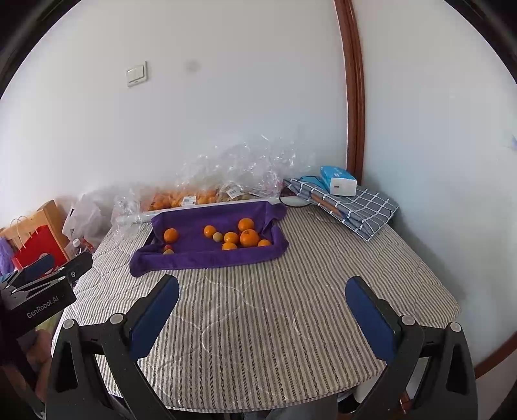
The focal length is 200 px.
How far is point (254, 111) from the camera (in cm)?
62.2
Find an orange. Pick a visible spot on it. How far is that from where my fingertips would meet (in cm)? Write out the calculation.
Where the fingertips would meet: at (264, 274), depth ~ 12.9 cm
Orange: at (250, 238), depth ~ 43.2 cm
Ahead = object depth - fingertip depth = 43.2 - 12.9 = 30.3 cm
Right of the fingertips ~ -2.7 cm
Down from the fingertips ~ 0.4 cm
Total distance = sqrt(ahead**2 + right**2 + down**2) = sqrt(30.3**2 + (-2.7)**2 + 0.4**2) = 30.4 cm
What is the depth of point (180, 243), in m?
0.477
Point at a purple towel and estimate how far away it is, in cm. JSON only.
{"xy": [151, 258], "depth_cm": 39.5}
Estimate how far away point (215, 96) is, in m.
0.573
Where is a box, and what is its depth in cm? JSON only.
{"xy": [340, 183], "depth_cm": 56.2}
